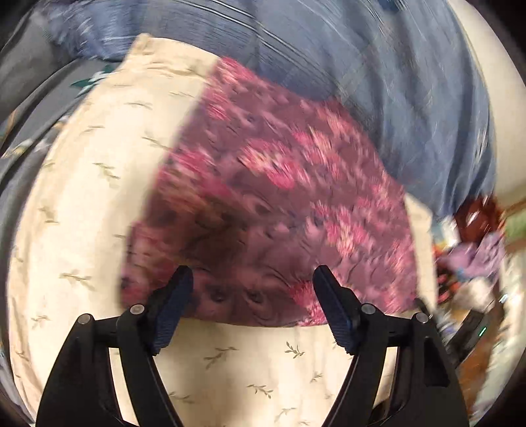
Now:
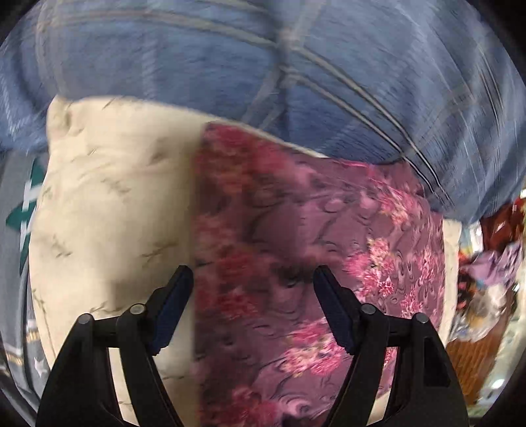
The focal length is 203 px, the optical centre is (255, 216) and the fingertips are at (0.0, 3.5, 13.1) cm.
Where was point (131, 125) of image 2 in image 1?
[183, 52]
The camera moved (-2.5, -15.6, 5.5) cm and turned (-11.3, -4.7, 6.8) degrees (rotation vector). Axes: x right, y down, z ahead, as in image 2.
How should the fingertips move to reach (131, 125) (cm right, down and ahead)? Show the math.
Same point in image 1: (183, 52)
Lens distortion: too large to triangulate
Depth ≈ 12.0 cm
Right of the camera ≈ -9.3 cm
Down from the camera ≈ -6.8 cm
From the fingertips = (right, down, depth) − fingertips = (-9.3, -6.8, 12.0) − (0.0, 3.5, 13.1) = (-9.3, -10.3, -1.1) cm
Between the fingers? no
